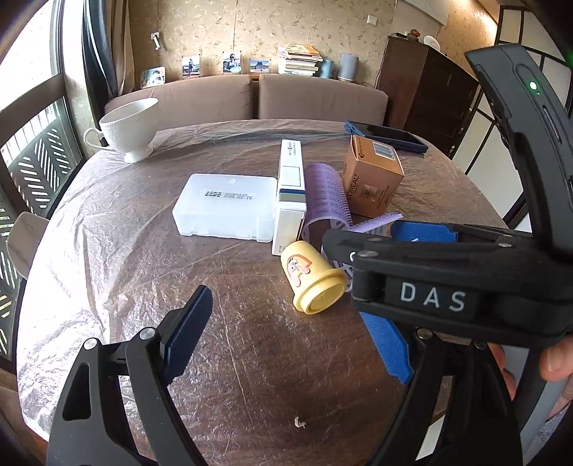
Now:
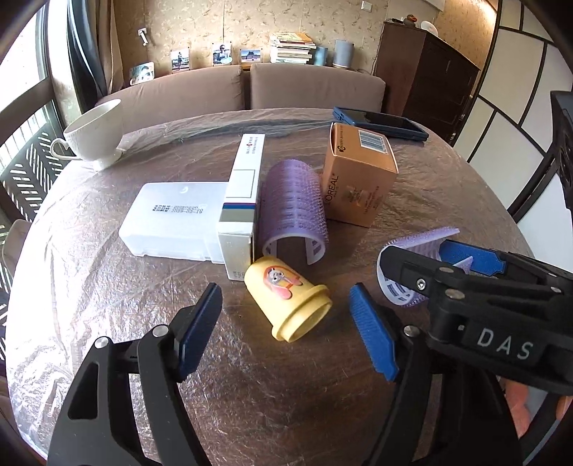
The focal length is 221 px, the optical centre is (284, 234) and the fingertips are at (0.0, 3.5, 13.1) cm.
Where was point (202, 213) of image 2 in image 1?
[252, 199]
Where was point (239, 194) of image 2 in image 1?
[291, 183]
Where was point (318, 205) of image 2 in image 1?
[344, 198]
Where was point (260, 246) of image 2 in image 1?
[303, 225]
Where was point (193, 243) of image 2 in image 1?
[245, 223]
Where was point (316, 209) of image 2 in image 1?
[343, 201]
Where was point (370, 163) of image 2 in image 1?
[383, 167]
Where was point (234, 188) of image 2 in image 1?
[286, 179]
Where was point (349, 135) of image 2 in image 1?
[365, 145]
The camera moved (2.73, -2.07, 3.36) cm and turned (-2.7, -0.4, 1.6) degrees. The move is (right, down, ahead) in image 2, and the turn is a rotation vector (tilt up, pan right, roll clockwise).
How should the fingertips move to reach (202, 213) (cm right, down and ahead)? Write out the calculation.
Match in image 1: (252, 199)
Lens distortion: small
With the camera's turn undone = (252, 199) rotated by (2.7, 0.4, -1.6) degrees = (252, 189)
Parallax in x = 252 − 202 = 50 px
Pixels from centre = 252 − 284 = -32 px
Depth = (focal length × move right − pixels from centre × move ahead) / parallax = (221 × 2.73 − (-32) × 3.36) / 50 = (603.33 − (-107.52)) / 50 = 710.85 / 50 = 14.2 cm
Right of the camera ≈ -5.6 cm
Down from the camera ≈ -1.4 cm
Offset = (right, down, depth) − fingertips = (-5.6, -1.4, 14.2) − (0.0, 3.5, 13.1) = (-5.6, -4.9, 1.1) cm
Between the fingers? no
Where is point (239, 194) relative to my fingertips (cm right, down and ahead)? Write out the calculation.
Match in image 1: (291, 183)
Lens distortion: small
With the camera's turn undone = (291, 183) rotated by (2.7, 0.4, -1.6) degrees = (291, 172)
Parallax in x = 291 − 239 = 52 px
Pixels from centre = 291 − 284 = 7 px
Depth = (focal length × move right − pixels from centre × move ahead) / parallax = (221 × 2.73 − 7 × 3.36) / 52 = (603.33 − 23.52) / 52 = 579.81 / 52 = 11.2 cm
Right of the camera = (x − centre x) × depth / focal length = (239 − 284) × 11.2 / 221 = -2.3 cm
Down from the camera = (y − centre y) × depth / focal length = (194 − 234) × 11.2 / 221 = -2.0 cm
Offset = (right, down, depth) − fingertips = (-2.3, -2.0, 11.2) − (0.0, 3.5, 13.1) = (-2.3, -5.5, -1.9) cm
Between the fingers? no
